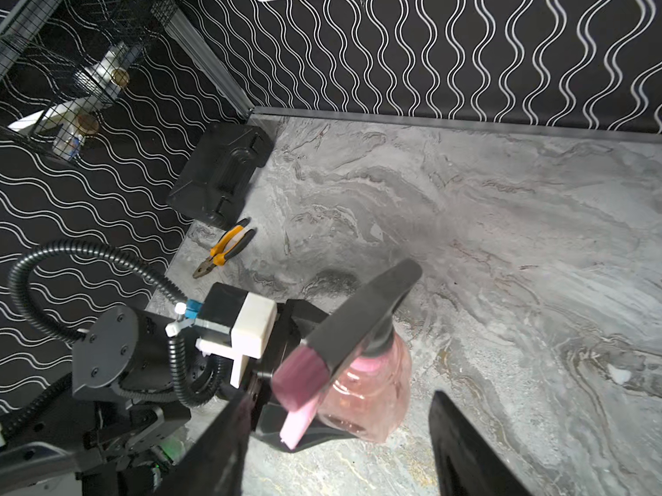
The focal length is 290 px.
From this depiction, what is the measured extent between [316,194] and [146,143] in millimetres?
409

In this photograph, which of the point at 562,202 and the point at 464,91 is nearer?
the point at 562,202

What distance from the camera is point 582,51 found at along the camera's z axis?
14.90 inches

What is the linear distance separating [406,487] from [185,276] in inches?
22.53

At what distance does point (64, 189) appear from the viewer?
57.9 centimetres

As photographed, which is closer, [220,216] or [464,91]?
[464,91]

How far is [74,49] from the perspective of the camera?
539 millimetres

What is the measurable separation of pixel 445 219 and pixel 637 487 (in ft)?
1.177

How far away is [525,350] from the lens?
37.9cm

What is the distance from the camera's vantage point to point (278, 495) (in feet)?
1.449

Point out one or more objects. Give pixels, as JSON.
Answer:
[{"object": "spray bottle", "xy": [366, 313]}, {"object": "pink spray nozzle", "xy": [300, 381]}]

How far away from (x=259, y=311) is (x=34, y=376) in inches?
27.19

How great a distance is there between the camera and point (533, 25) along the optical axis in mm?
379

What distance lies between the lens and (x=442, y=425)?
0.090 metres

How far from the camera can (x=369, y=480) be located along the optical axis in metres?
0.402

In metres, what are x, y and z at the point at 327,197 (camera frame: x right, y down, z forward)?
(-0.008, -0.098, 0.604)

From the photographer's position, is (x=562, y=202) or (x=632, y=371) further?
(x=562, y=202)

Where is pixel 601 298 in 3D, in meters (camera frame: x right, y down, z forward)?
(0.348, 0.060, 0.365)
